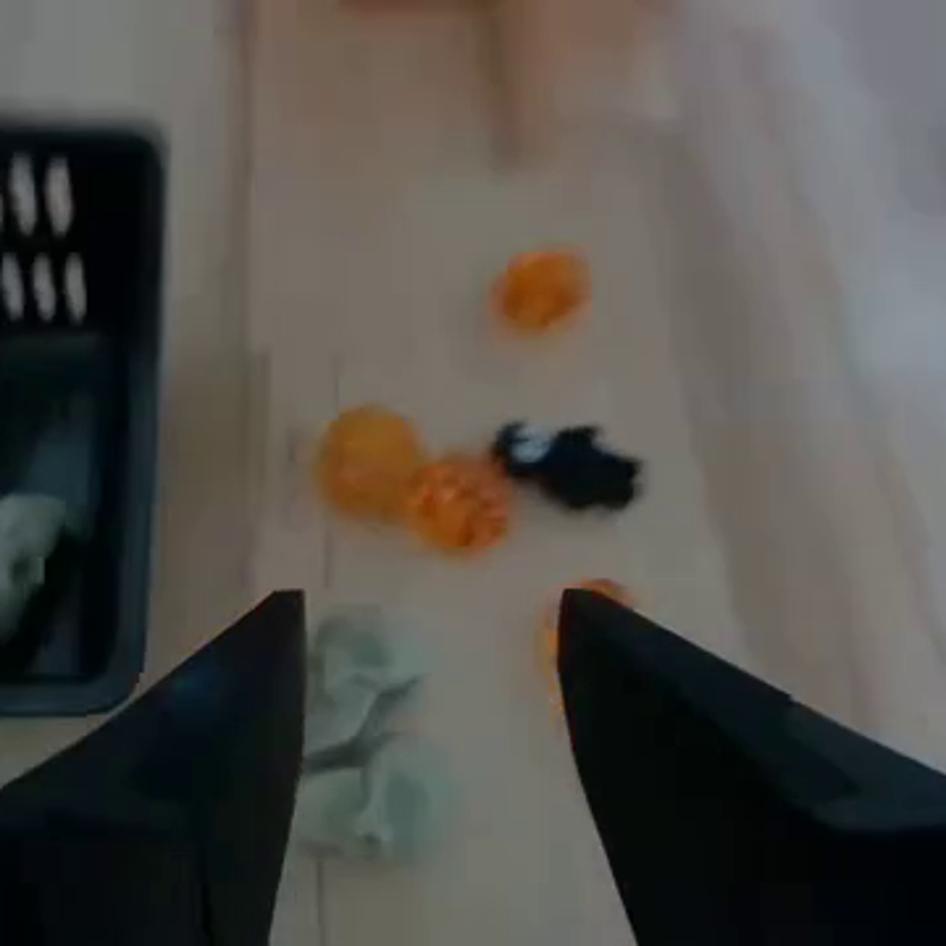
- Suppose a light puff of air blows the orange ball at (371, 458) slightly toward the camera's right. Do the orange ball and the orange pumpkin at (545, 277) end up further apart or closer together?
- closer together
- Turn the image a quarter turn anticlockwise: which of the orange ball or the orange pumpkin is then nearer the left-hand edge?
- the orange pumpkin
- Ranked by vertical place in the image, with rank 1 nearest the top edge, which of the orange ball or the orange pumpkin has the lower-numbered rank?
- the orange pumpkin
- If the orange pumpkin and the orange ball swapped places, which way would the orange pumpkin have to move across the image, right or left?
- left
